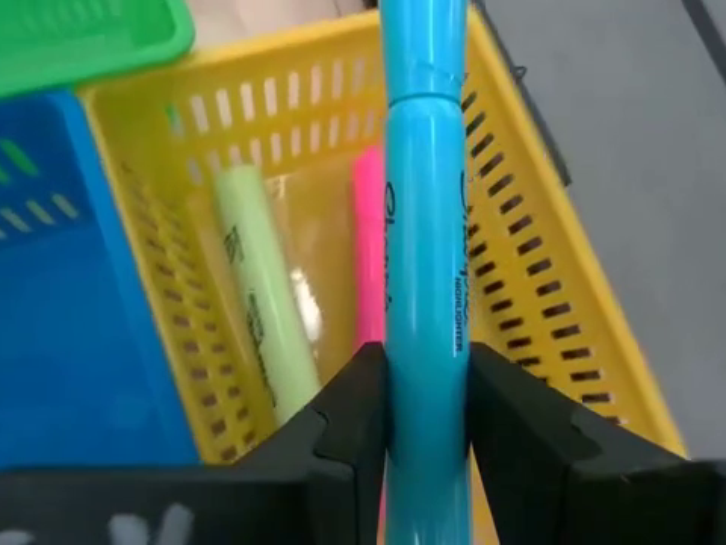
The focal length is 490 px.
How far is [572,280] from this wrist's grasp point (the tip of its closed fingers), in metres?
0.056

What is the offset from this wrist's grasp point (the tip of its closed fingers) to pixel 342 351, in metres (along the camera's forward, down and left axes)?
(0.062, 0.008, 0.021)

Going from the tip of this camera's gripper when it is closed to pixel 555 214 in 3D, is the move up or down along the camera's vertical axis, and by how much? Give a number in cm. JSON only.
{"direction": "up", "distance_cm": 3.6}

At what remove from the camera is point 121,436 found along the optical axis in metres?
0.154

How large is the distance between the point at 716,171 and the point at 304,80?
4.952 feet

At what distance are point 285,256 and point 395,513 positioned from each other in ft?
0.338

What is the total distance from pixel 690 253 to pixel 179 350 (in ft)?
4.593

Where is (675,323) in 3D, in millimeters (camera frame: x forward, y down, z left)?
(1154, 123, -755)

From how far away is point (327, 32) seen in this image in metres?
0.136

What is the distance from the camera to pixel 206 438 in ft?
0.356

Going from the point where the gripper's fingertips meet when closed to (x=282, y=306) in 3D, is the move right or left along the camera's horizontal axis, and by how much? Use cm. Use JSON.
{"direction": "left", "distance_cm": 3.9}

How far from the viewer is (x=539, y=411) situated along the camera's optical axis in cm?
7.1

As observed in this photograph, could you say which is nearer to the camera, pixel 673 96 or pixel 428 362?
pixel 428 362

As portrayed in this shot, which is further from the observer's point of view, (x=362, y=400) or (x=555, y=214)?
(x=555, y=214)

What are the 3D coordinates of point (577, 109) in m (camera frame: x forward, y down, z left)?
(1.247, -0.419, -0.553)

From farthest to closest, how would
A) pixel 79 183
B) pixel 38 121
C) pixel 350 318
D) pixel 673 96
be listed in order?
pixel 673 96 > pixel 350 318 > pixel 79 183 > pixel 38 121

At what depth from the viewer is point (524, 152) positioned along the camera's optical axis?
5.51 inches

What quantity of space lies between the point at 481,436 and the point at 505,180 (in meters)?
0.089

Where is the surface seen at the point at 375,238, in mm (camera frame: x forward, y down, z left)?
(162, -11, -4)

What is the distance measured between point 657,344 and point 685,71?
0.794 m

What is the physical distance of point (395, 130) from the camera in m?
0.092

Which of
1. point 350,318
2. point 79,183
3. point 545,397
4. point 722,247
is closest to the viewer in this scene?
point 545,397

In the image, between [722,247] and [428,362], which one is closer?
[428,362]

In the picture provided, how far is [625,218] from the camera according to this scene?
3.926 feet

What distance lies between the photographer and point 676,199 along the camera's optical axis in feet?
4.067

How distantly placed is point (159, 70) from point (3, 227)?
0.075m

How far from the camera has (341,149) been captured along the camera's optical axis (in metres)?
0.182
